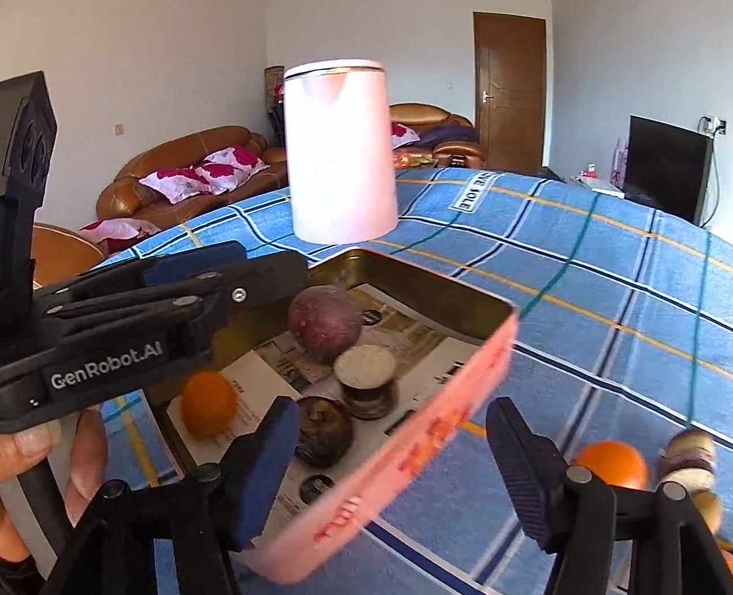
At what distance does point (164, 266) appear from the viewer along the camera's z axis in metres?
0.151

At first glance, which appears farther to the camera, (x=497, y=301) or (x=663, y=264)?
(x=663, y=264)

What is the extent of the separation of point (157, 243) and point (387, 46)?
420.0cm

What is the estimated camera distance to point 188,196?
2.004 metres

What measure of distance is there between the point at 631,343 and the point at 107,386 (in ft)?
1.015

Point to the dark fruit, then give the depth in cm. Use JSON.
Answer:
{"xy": [323, 429], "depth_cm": 16.6}

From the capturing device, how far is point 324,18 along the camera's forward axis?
3290mm

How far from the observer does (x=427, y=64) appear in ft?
11.291

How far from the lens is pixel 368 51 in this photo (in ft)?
11.355

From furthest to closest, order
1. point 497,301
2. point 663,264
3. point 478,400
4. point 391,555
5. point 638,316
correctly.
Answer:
point 663,264 > point 638,316 > point 497,301 > point 478,400 > point 391,555

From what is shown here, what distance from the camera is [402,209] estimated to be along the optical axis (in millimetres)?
484

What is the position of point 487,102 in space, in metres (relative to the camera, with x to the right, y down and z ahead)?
(1.398, -2.359, 3.573)

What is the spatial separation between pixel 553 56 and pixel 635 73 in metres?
2.089

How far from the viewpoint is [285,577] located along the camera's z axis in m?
0.111

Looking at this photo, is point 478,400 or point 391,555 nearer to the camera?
point 391,555

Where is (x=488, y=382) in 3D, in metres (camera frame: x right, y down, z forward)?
(0.070, 0.049, 0.192)

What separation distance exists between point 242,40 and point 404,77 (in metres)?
1.998

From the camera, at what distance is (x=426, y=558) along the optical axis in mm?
121
